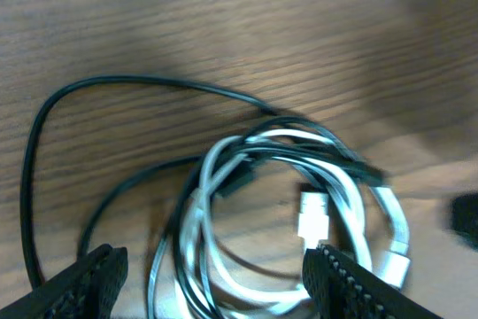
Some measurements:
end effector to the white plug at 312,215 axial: 6.8cm
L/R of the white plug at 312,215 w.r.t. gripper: right
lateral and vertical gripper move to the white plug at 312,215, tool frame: right by 5.7cm, down by 3.2cm
